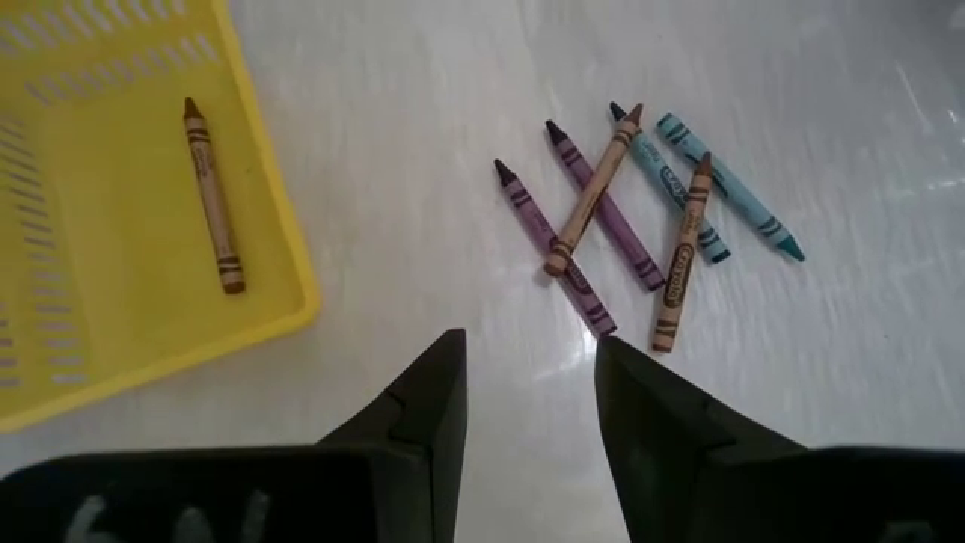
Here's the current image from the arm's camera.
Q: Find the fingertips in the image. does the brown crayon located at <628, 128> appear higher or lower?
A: Higher.
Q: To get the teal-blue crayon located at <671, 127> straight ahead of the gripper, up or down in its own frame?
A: Up.
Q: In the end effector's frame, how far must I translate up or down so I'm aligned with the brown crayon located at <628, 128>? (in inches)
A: Up by 1.6in.
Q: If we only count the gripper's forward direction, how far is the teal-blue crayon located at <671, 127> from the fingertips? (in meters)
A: 0.149m.
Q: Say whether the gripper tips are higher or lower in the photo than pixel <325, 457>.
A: Higher.
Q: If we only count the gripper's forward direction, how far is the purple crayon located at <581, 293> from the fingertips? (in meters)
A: 0.100m.
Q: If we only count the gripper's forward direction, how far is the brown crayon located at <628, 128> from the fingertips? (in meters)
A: 0.144m.
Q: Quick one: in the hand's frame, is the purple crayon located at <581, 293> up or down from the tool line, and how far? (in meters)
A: Down by 0.027m.
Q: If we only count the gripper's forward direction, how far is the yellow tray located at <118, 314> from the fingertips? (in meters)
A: 0.088m.
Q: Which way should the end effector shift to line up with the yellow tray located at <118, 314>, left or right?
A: Left.
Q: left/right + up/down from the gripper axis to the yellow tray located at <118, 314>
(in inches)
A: Left by 6.7in / down by 1.2in.
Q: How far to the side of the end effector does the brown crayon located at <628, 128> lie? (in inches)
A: Right by 2.2in.
